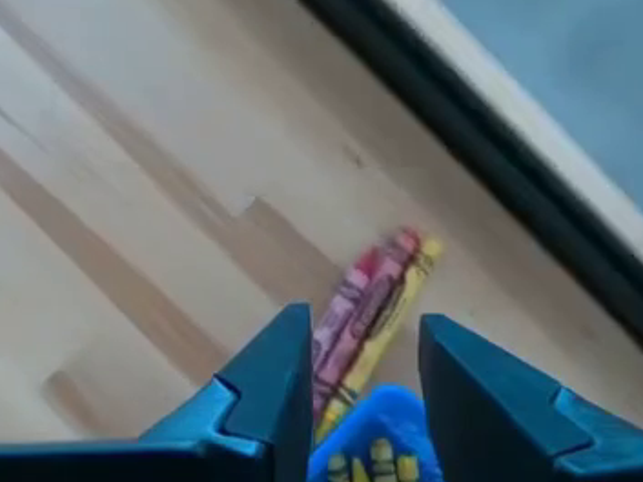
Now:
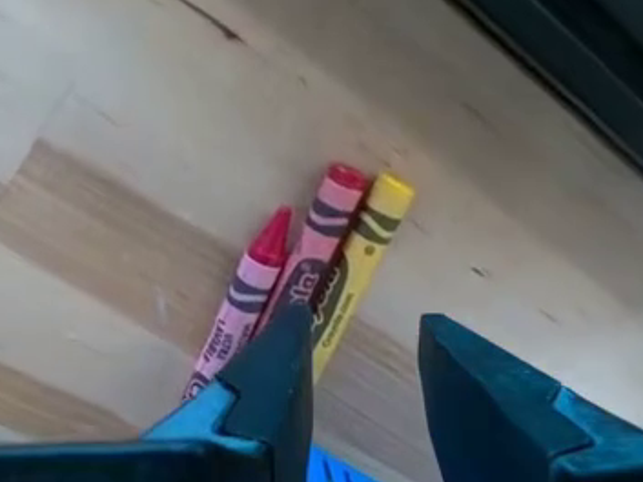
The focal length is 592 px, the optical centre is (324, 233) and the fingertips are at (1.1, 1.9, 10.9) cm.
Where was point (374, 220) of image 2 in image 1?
[422, 259]
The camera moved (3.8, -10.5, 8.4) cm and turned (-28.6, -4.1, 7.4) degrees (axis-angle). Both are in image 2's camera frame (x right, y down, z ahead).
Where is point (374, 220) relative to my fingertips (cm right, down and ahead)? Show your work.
Same point in image 1: (422, 259)
Lens distortion: small
With the camera's turn undone = (422, 259) rotated by (28.6, 4.1, -7.4) degrees = (463, -77)
Disparity in y = -77 - 220 = -297 px
Pixels from centre = -77 - 233 = -310 px
Depth = (focal length * move down - pixels from centre * move ahead) / disparity = (592 * (-10.5) - (-310) * 8.4) / (-297) = (-6216 - (-2604)) / (-297) = -3612 / (-297) = 12.2 cm
Right of the camera = (x - centre x) * depth / focal length = (374 - 324) * 12.2 / 592 = 1.0 cm
Down from the camera = (y - centre y) * depth / focal length = (220 - 233) * 12.2 / 592 = -0.3 cm
From the fingertips = (right, down, depth) - fingertips = (1.0, -0.3, 12.2) - (1.1, 1.9, 10.9) = (-0.1, -2.2, 1.3) cm
Between the fingers? no
